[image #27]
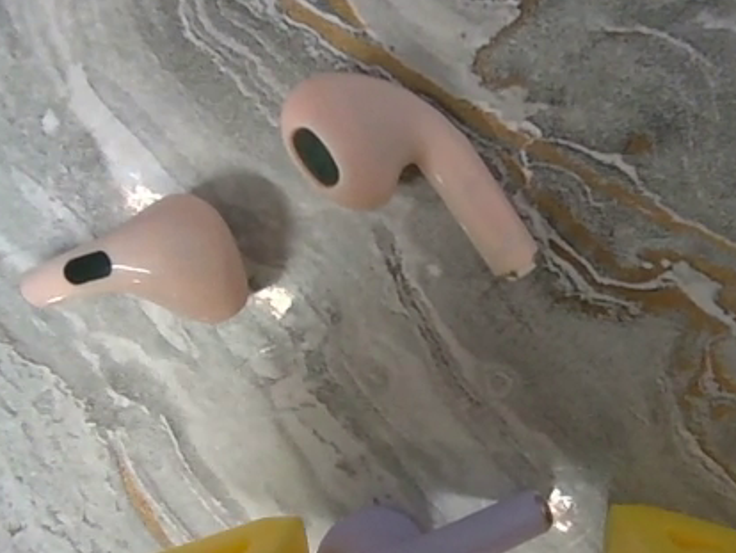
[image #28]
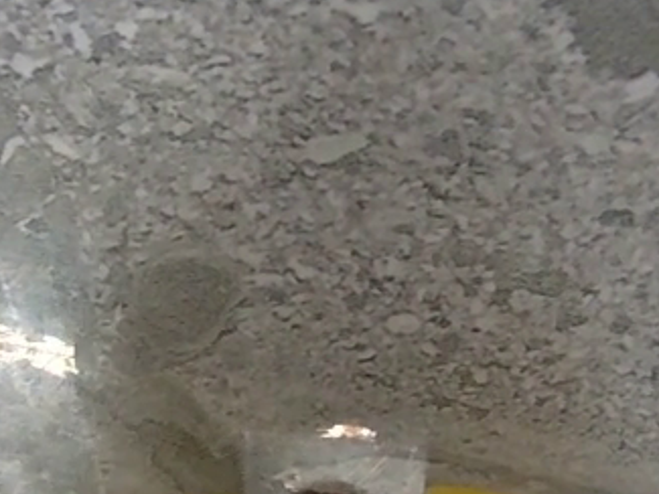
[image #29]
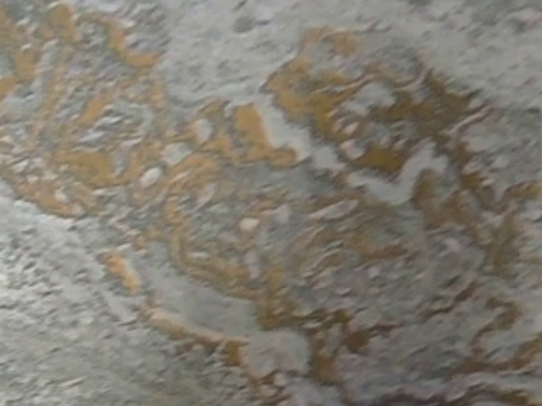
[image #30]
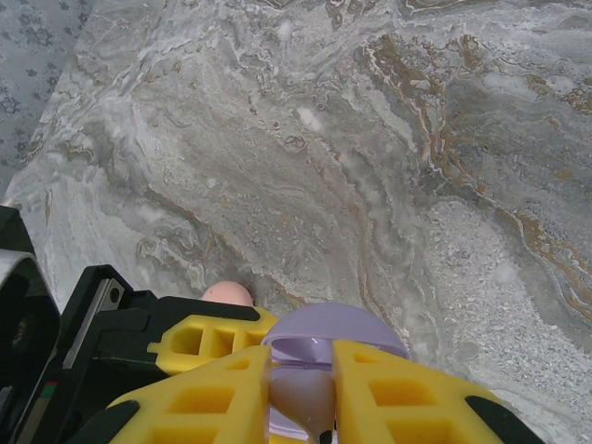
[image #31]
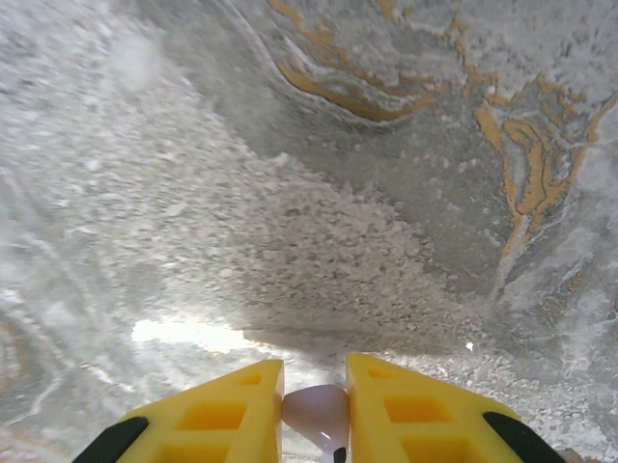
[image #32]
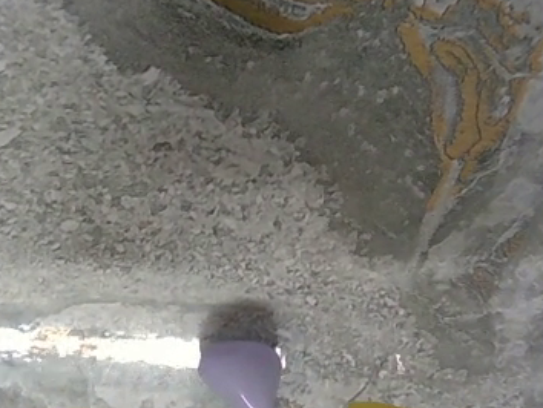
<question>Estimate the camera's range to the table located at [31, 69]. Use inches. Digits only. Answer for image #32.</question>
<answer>4.1</answer>
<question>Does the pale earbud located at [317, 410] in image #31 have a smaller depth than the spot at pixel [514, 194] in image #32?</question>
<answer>yep</answer>
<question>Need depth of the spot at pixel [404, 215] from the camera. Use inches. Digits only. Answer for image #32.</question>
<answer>4.7</answer>
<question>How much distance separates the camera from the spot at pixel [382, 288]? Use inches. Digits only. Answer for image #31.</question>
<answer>3.8</answer>
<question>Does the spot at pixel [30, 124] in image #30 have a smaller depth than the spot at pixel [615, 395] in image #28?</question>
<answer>nope</answer>
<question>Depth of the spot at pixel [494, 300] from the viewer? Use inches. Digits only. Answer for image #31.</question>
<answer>3.7</answer>
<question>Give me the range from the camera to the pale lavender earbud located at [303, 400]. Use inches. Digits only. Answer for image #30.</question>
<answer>3.3</answer>
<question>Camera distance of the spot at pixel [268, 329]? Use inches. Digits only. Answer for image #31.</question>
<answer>4.0</answer>
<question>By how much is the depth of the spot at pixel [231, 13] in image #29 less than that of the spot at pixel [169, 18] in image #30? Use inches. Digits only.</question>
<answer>14.4</answer>
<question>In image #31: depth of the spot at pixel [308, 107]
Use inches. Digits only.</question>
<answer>3.3</answer>
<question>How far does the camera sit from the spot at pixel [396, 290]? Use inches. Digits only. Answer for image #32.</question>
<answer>4.9</answer>
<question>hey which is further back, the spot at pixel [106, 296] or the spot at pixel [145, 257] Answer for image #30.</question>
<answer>spot at pixel [145, 257]</answer>
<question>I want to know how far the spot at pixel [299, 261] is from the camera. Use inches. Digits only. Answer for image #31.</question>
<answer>3.8</answer>
